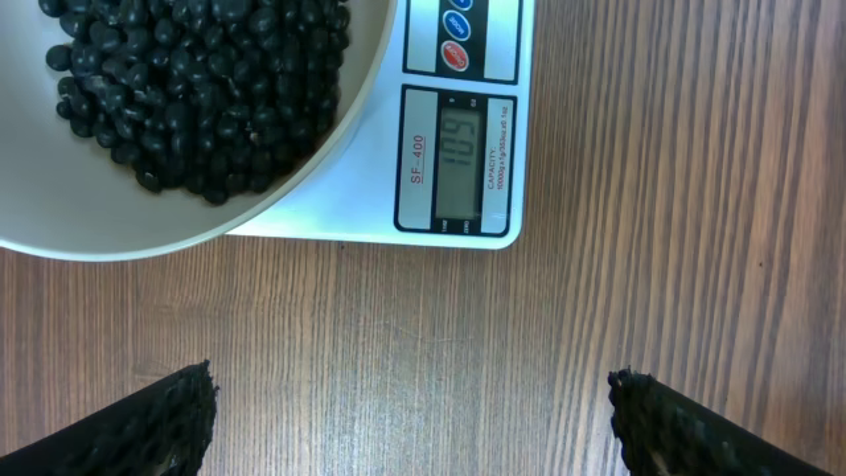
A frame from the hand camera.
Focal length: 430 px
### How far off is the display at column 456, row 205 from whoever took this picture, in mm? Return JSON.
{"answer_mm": 203}

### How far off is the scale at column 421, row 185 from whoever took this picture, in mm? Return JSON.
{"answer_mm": 200}

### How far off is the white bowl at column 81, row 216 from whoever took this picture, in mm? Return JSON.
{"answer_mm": 144}

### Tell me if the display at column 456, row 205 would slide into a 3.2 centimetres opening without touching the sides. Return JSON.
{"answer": true}

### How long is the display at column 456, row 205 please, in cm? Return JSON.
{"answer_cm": 5.1}

